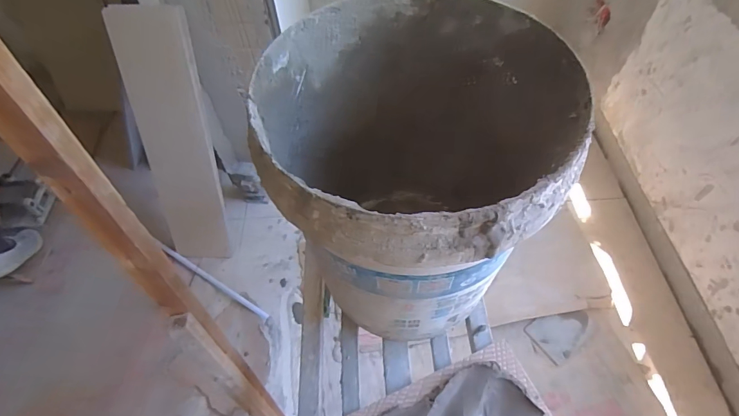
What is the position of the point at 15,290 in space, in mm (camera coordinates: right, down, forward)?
(-1182, 274, 1329)

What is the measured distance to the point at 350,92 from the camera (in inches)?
20.58

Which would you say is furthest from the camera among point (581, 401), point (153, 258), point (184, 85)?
point (184, 85)

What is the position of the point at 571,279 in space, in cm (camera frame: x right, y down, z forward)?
(64.0, 22.5, 124.7)

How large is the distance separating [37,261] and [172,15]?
98.5cm

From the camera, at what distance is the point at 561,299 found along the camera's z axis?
1218 millimetres

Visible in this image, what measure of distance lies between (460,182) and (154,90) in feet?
3.197

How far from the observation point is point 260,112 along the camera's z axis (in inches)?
14.56

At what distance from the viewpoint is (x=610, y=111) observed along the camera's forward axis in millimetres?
1435

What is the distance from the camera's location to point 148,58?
3.625 feet

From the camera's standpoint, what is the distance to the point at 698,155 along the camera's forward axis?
1.108m

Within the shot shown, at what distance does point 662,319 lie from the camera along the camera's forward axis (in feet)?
4.204

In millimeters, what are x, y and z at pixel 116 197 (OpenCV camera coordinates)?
(-222, -10, 348)

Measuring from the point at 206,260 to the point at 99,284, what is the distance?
0.438m

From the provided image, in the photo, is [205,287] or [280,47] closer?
[280,47]

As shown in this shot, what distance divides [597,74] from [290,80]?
4.881ft

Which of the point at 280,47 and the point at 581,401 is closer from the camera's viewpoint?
the point at 280,47

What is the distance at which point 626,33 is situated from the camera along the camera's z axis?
1357 millimetres

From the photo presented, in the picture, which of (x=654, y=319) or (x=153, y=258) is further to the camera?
(x=654, y=319)

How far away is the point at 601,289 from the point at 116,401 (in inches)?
59.22

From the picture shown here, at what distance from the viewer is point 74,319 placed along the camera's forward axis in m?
1.416

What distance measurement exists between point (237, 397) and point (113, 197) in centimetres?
44.7

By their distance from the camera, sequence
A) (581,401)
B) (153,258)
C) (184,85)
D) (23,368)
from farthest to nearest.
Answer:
(23,368)
(184,85)
(581,401)
(153,258)
